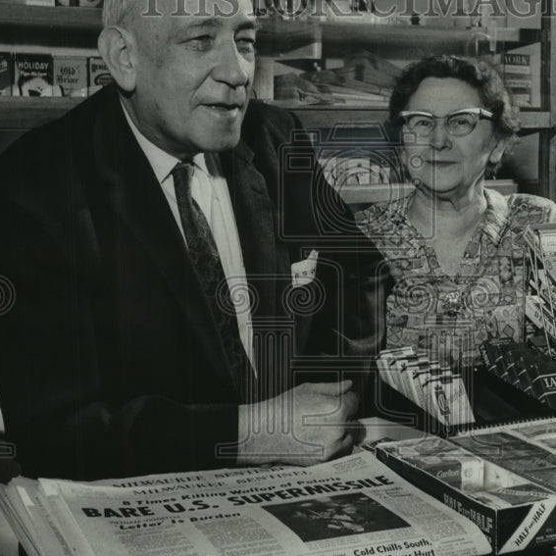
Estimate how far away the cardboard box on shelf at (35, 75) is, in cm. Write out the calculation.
Endpoints: (17, 93), (62, 93)
Real size ≈ 11.5 cm
Size in the image = 62 − 17 = 45 px
Focal length ≈ 900 px
Distance = focal length × real size / size in the image = 900 × 11.5 / 45 = 230.0 cm
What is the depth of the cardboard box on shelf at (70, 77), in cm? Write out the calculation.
Endpoints: (70, 56), (70, 97)
Real size ≈ 10.7 cm
Size in the image = 97 − 56 = 41 px
Distance = focal length × real size / size in the image = 900 × 10.7 / 41 = 234.9 cm
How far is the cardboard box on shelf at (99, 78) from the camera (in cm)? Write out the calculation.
Endpoints: (91, 56), (92, 94)
Real size ≈ 9.6 cm
Size in the image = √((92 − 91)² + (94 − 56)²) = 38 px
Distance = focal length × real size / size in the image = 900 × 9.6 / 38 = 227.4 cm
